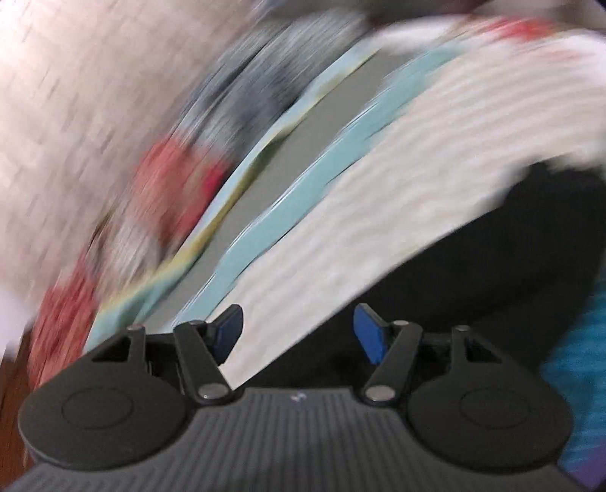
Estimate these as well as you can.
Query: Which one is more distant from the lens: the spot at pixel (396,354) or the spot at pixel (420,258)?
Result: spot at pixel (420,258)
Query: Which of the spot at pixel (447,101) and the spot at pixel (172,153) is the camera farther from?
Result: spot at pixel (172,153)
Query: Okay, the spot at pixel (452,45) versus the spot at pixel (520,361): which one's closer to the camera?
Result: spot at pixel (520,361)
Query: So how far away from us is the spot at pixel (103,181) in this picture in centimeters? No need to be exact.
Result: 106
Query: distance from the spot at pixel (420,258) to the spot at pixel (452,45) in centimeters? No need to be exact.
Result: 40
Query: What is the Euclidean distance between the spot at pixel (172,153) and the spot at pixel (447,101) in centimeters? No need to be exact.
Result: 59
Query: Estimate the true distance between the spot at pixel (396,354) and the spot at pixel (520,361). (Unit: centimeters) No need to be exact.
Result: 16
